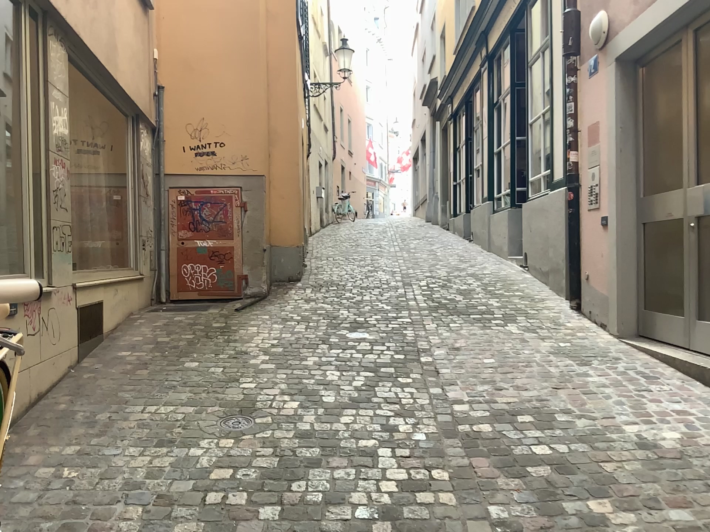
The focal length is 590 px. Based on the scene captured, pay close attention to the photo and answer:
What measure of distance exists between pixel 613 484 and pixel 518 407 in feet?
2.89

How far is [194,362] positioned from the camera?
401cm

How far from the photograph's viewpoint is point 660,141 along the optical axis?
14.4ft

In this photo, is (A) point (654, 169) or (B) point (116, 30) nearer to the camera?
(A) point (654, 169)

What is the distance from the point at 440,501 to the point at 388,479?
0.25 m

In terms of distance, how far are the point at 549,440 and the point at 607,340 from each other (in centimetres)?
224

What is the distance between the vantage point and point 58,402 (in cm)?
324

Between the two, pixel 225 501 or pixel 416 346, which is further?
pixel 416 346

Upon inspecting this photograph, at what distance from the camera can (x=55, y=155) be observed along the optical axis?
3.59 m

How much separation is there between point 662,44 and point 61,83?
4.17 meters

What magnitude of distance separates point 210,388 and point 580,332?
10.2 feet

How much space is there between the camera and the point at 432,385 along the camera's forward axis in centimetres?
362

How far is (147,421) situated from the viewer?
3018 millimetres

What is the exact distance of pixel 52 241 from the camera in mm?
3541

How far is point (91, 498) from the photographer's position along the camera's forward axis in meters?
2.26

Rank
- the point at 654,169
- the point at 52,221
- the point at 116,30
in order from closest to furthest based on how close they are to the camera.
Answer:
the point at 52,221 → the point at 654,169 → the point at 116,30

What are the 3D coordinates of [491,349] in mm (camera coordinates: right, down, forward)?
(1057, 618, 4418)

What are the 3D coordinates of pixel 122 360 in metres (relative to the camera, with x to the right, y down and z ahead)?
(-1.55, 0.64, 4.05)

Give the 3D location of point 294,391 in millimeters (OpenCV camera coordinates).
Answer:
(-325, 734, 3494)

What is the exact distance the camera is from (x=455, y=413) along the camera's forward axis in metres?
3.17

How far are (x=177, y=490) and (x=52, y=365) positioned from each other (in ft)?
5.10

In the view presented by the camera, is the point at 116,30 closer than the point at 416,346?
No

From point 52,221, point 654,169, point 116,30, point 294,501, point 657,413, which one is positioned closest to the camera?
point 294,501
